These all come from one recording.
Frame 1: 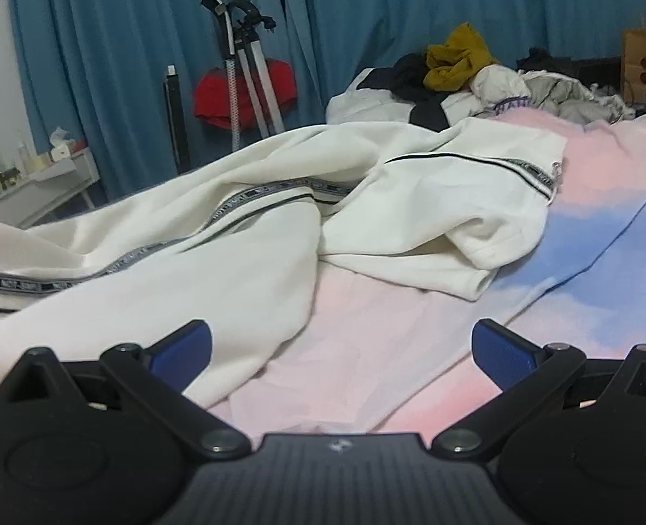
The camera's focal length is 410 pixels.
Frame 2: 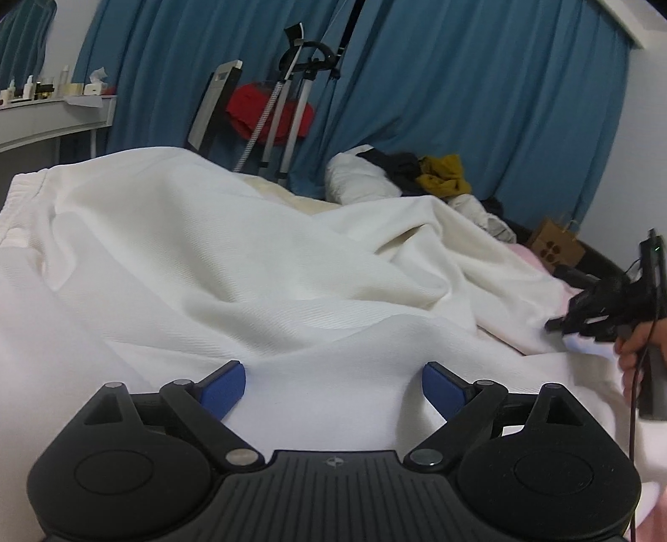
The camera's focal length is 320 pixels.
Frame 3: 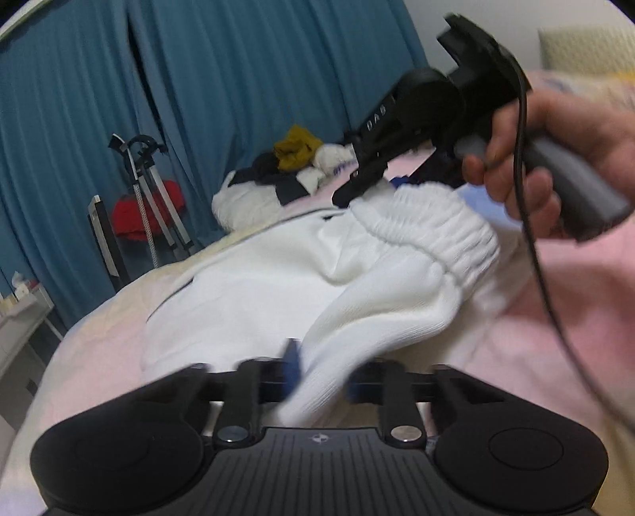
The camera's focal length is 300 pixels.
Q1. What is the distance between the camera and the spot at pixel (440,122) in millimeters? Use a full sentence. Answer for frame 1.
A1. The z-distance from the camera to the spot at pixel (440,122) is 1045 millimeters.

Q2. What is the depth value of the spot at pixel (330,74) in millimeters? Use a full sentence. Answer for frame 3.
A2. The spot at pixel (330,74) appears at a camera distance of 1466 millimeters.

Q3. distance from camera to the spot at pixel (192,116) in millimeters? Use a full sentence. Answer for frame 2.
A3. The z-distance from the camera to the spot at pixel (192,116) is 1278 millimeters.

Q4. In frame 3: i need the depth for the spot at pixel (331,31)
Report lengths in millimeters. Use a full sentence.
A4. The camera sees the spot at pixel (331,31) at a depth of 1342 millimeters.

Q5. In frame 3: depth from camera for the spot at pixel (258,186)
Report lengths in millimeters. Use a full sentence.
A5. The spot at pixel (258,186) sits 1244 millimeters from the camera.

